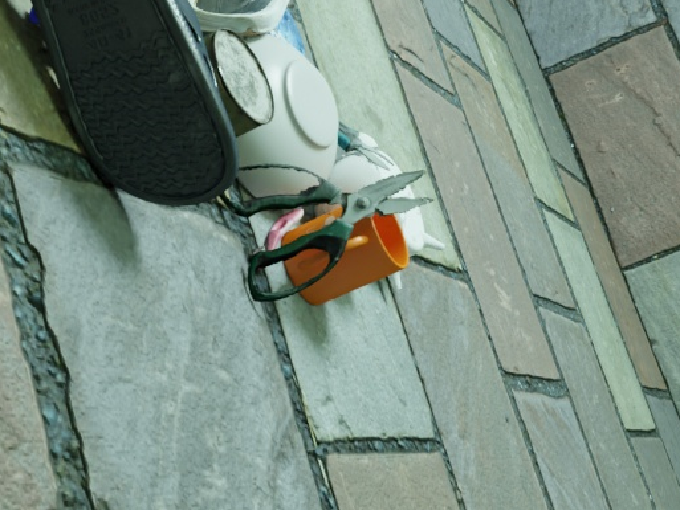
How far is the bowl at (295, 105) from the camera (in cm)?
116.3
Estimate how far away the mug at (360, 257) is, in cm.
113.7
